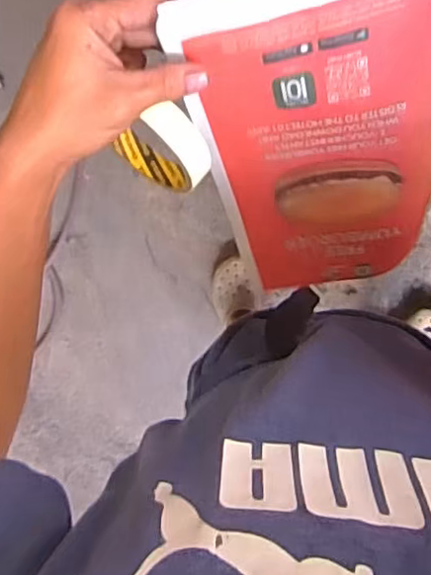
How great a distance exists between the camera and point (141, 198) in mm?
1442

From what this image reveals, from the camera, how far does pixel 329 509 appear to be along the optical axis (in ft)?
0.89

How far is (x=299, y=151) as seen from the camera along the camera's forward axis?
0.40 metres

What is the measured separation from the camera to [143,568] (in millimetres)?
239

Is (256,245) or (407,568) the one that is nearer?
(407,568)

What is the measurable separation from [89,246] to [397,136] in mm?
1166

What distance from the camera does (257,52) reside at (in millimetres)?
337

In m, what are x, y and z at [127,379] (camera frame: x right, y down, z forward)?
(-0.206, 0.215, 1.494)

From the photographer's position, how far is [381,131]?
0.38 metres

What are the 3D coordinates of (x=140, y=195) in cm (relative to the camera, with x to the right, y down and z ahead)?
(-17.1, -21.7, 144.0)

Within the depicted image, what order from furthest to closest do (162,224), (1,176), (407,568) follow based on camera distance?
(162,224) → (1,176) → (407,568)

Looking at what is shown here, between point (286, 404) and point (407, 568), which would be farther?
point (286, 404)

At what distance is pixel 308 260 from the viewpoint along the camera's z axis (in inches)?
19.66

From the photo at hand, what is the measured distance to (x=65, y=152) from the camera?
0.33 metres

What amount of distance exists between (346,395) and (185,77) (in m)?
0.20

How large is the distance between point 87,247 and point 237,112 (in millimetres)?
1150

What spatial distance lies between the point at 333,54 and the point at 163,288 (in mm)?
1148

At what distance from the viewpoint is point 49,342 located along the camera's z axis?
1508 mm

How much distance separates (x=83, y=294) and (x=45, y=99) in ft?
3.96

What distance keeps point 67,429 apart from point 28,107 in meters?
1.30

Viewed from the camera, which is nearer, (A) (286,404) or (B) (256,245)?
(A) (286,404)

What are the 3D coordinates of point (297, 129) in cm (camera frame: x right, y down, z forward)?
(5.2, -10.1, 38.7)

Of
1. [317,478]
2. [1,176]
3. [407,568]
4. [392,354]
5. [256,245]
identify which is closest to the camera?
[407,568]
